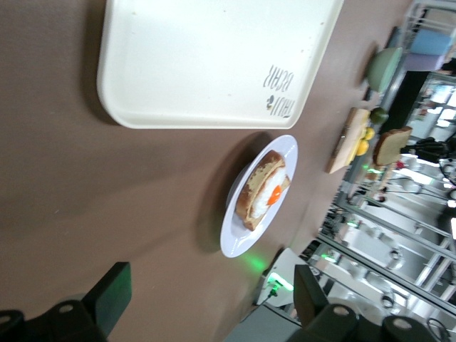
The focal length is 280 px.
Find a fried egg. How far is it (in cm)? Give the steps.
Pixel: (269, 194)
Edges: (254, 218), (285, 169)
Apparent span = √((285 - 254)² + (218 - 169)²) = 58 px
True span ≈ 9.0 cm
Distance = focal length × true span / apparent span = 280 × 9.0 / 58 = 43.4 cm
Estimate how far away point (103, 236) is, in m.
0.25
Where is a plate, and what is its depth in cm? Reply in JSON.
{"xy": [238, 239], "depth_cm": 45.6}
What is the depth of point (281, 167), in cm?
41.3
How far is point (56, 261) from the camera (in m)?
0.22
